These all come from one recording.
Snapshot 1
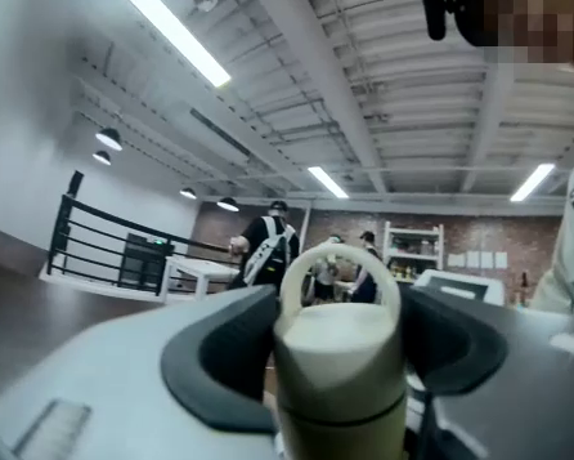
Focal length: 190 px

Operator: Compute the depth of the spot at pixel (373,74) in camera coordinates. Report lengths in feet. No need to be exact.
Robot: 4 feet
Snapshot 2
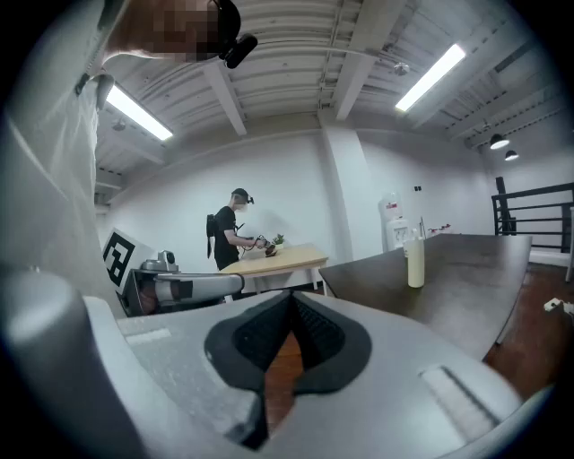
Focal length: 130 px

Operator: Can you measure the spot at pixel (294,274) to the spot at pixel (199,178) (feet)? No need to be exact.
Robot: 7 feet
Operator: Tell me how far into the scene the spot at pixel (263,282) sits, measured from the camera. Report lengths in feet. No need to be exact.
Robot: 7 feet
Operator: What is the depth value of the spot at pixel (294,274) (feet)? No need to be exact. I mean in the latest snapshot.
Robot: 7 feet
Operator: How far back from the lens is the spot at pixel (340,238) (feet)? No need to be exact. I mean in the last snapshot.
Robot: 7 feet
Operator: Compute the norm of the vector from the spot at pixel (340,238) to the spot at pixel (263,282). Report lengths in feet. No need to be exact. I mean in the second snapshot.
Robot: 5 feet
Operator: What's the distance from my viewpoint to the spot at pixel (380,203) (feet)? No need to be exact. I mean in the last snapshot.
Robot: 7 feet
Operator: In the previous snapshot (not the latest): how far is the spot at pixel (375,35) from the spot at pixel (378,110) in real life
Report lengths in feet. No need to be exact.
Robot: 3 feet
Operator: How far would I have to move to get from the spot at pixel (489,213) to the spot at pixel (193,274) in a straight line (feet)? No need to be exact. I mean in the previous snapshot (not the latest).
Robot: 15 feet
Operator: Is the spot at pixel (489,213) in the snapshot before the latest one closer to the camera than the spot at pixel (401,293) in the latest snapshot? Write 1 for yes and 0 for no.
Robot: 0
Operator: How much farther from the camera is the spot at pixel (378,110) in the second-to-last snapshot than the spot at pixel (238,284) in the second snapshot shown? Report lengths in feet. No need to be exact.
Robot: 5 feet
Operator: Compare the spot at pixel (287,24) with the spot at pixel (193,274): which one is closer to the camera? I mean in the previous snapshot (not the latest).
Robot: The spot at pixel (287,24)
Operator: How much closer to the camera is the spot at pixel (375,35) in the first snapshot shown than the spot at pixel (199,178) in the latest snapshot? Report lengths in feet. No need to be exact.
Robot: 3 feet
